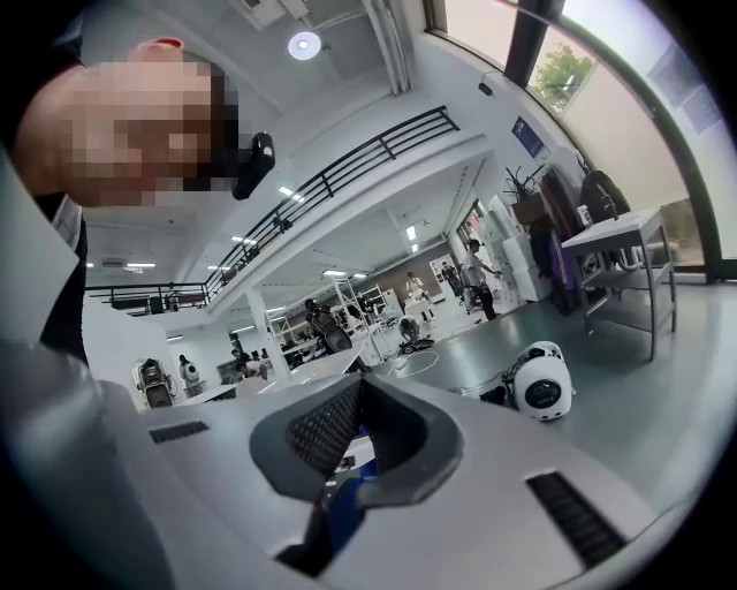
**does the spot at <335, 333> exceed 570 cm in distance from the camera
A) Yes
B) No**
B

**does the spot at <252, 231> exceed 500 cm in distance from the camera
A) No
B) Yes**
A

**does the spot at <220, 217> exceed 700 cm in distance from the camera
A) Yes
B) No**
B

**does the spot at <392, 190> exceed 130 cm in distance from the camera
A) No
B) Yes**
B

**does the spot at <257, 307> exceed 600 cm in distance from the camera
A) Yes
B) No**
B

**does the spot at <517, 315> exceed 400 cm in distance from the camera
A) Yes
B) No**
B

